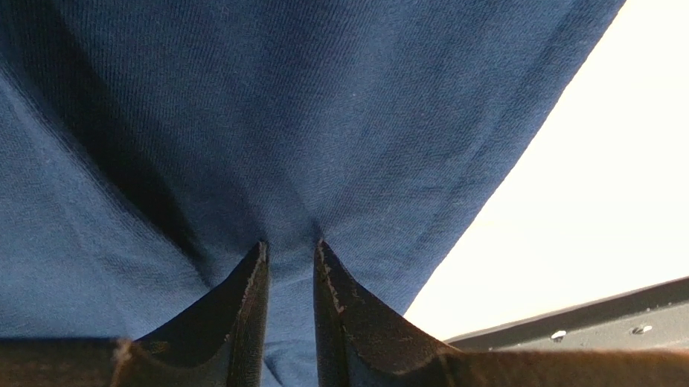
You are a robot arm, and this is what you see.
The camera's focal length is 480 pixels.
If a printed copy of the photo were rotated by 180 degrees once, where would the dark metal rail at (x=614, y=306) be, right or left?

left

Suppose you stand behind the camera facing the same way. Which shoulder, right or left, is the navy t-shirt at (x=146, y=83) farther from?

right

